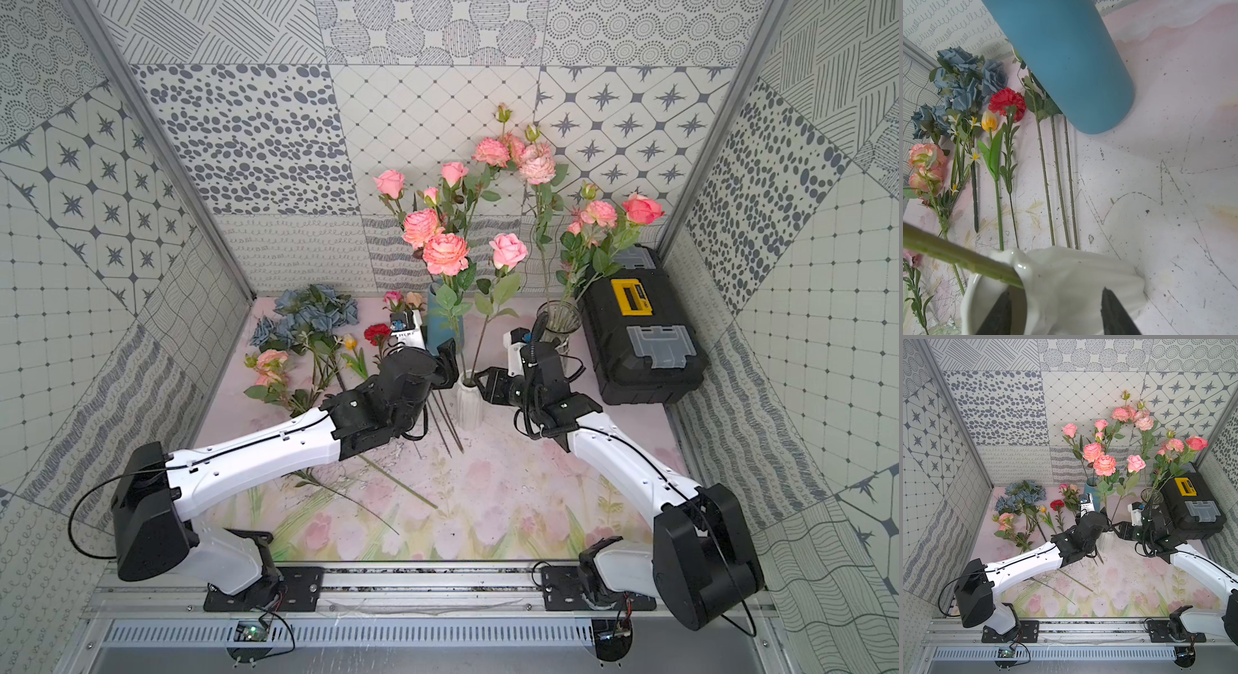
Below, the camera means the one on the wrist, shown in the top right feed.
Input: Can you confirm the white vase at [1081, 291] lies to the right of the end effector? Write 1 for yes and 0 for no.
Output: 1
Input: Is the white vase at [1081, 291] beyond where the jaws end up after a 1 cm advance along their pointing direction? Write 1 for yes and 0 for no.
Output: 1
